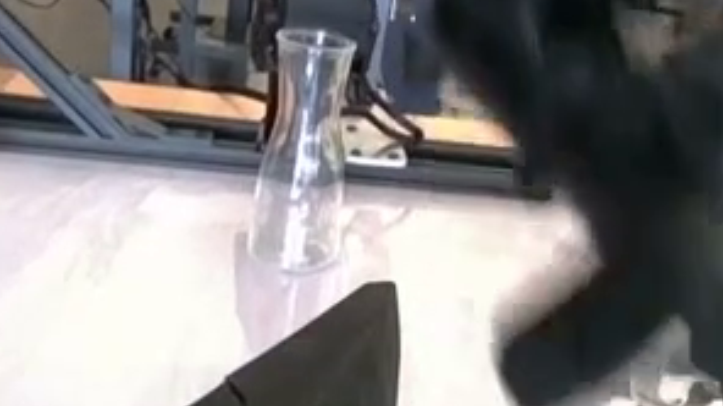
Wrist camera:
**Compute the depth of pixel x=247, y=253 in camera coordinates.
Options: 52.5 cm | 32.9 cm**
52.5 cm

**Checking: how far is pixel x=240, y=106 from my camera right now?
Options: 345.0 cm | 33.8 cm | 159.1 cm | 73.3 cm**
73.3 cm

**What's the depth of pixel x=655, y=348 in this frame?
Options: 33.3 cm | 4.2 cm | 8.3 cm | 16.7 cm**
16.7 cm

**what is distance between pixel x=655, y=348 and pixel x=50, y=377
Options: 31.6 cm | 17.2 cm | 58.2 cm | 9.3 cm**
31.6 cm

